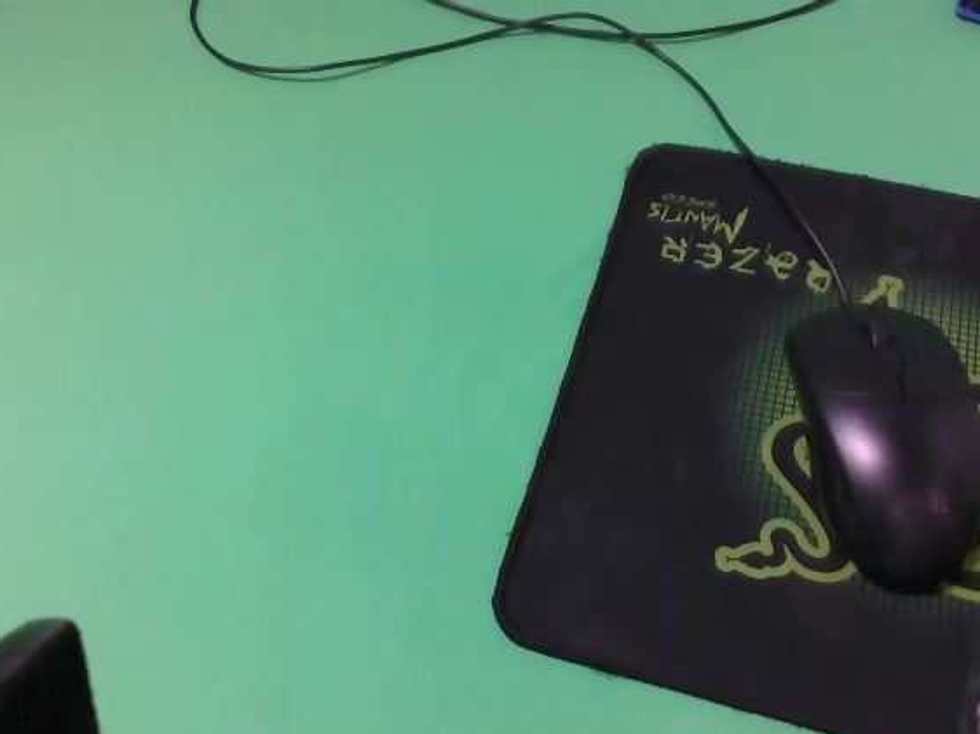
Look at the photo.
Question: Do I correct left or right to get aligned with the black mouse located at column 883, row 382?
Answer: Confirmed: right.

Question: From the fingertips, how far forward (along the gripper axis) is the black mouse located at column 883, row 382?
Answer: 24.6 centimetres forward.

